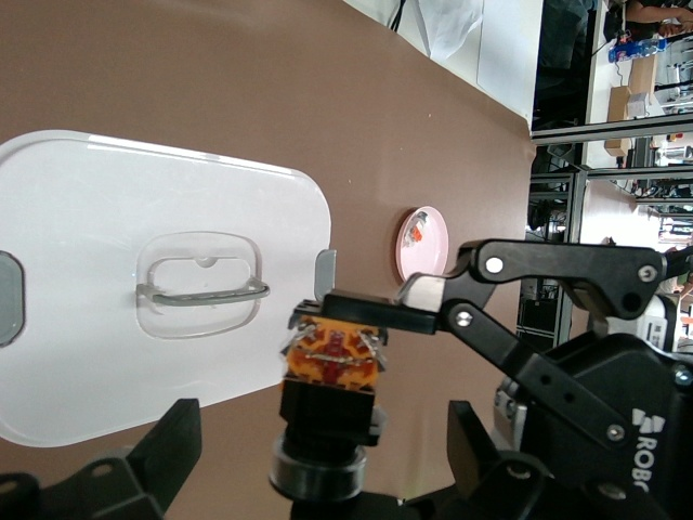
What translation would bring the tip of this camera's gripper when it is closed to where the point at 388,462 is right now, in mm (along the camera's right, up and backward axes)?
(94, -368, -745)

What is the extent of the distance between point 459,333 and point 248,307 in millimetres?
294

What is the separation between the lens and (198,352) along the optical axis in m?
0.389

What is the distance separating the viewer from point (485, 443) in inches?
4.66

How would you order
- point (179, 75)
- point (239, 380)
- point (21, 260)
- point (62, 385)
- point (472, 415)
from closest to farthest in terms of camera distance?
point (472, 415) < point (21, 260) < point (62, 385) < point (239, 380) < point (179, 75)

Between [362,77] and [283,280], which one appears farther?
[362,77]

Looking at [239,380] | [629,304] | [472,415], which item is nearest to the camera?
[472,415]

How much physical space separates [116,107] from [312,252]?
0.265 meters

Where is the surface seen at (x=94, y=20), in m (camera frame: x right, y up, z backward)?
(-0.264, 0.253, -0.431)

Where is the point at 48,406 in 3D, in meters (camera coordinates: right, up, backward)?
(-0.220, -0.104, -0.304)

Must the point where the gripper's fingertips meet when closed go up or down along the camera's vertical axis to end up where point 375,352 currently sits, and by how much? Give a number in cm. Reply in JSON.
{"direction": "up", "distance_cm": 3.0}

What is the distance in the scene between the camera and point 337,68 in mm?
683

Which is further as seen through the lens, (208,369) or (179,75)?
(179,75)

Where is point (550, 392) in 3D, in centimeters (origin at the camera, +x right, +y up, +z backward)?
(7.7, -4.9, -15.9)

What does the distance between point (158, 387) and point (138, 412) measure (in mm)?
25

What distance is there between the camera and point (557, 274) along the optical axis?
17.3 cm

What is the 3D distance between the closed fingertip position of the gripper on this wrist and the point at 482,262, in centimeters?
9.1

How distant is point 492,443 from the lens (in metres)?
0.118

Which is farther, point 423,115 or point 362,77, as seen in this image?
point 423,115

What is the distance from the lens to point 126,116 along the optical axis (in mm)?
461

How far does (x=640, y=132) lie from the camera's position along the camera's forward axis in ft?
3.606

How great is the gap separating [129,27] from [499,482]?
1.796ft

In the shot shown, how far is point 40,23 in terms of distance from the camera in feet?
1.312

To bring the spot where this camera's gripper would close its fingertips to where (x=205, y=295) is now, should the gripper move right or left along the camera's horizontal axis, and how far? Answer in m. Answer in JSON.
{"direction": "left", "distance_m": 0.121}

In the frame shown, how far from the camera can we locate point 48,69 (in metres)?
0.407

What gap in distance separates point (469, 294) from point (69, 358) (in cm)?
29.8

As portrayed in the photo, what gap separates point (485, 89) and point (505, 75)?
0.420 ft
